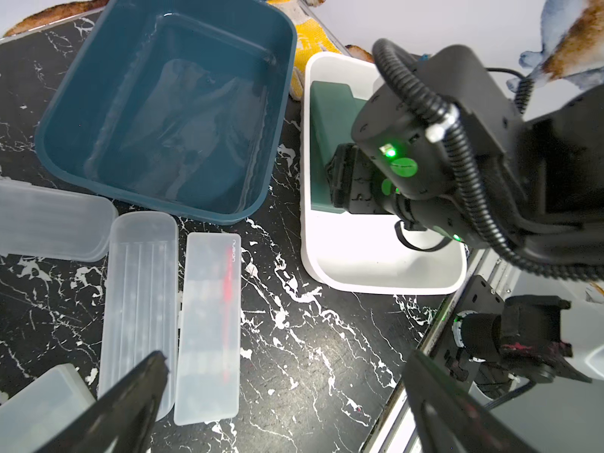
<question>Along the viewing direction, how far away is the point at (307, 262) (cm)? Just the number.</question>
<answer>33.0</answer>
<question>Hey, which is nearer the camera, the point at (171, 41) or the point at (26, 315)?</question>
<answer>point at (26, 315)</answer>
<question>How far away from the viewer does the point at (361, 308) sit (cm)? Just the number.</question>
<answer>38.7</answer>
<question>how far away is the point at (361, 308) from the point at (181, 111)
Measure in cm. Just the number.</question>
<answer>38.8</answer>
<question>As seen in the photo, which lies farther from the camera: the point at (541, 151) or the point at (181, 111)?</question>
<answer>point at (181, 111)</answer>
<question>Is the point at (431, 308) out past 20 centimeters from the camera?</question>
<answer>Yes</answer>
